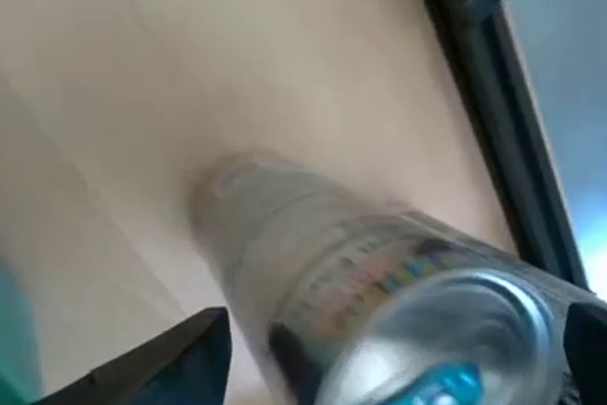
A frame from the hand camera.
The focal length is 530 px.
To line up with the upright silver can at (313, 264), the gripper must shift left.
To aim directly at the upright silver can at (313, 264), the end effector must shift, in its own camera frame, up.
